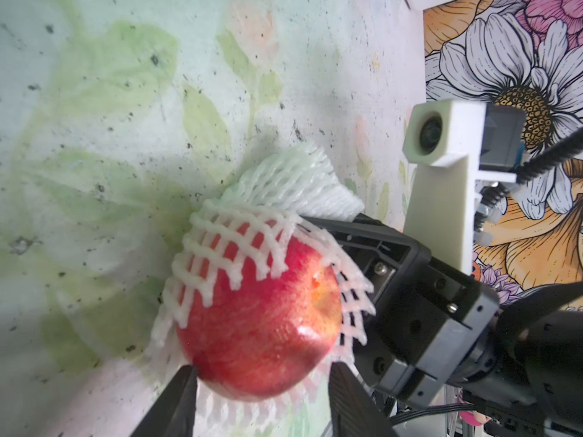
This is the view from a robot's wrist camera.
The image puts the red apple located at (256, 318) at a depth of 92 mm.
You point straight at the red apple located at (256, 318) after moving 4 mm left and 20 mm up.
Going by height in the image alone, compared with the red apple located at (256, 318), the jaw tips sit lower.
